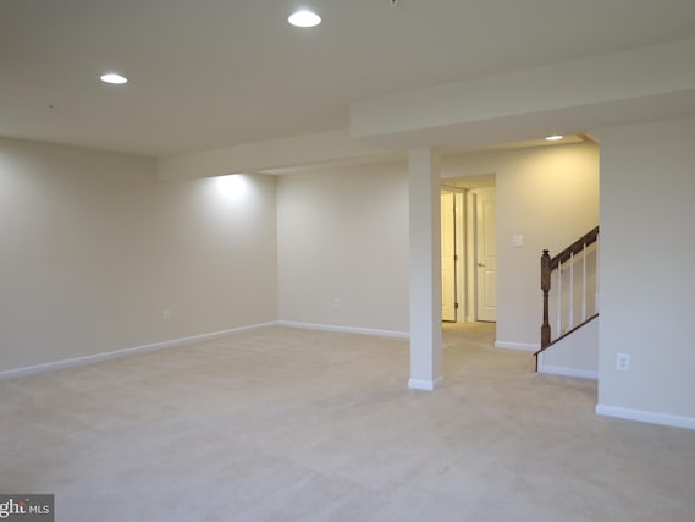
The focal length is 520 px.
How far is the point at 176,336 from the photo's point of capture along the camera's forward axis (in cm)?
649

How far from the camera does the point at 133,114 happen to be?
4.12m

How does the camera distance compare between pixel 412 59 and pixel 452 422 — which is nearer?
pixel 412 59

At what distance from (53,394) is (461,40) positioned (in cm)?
423

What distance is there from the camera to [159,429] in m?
3.55

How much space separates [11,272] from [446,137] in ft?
13.9

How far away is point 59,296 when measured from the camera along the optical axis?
5.36m

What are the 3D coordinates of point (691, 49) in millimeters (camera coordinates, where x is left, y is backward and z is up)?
(-1799, -2661, 1103)

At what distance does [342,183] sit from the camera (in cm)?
720

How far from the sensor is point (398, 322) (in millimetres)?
6755

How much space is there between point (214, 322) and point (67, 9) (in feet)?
16.6

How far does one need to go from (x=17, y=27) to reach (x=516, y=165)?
4772 mm

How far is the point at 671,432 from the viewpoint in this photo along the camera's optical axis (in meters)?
3.31

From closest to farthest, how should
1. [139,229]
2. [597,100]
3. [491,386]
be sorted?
[597,100] → [491,386] → [139,229]

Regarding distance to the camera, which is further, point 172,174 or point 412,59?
point 172,174

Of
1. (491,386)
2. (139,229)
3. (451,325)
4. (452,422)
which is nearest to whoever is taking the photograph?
(452,422)

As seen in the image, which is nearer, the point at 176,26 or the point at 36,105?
the point at 176,26

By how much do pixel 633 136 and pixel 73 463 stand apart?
13.4 ft

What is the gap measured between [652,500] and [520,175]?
395 cm

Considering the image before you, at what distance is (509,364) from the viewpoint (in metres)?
5.12

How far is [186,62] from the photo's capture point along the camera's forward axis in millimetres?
2961

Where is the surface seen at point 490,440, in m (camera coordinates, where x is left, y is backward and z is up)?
(-0.89, -3.22, -1.12)

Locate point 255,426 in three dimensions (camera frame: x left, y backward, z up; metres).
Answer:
(0.63, -3.57, -1.13)
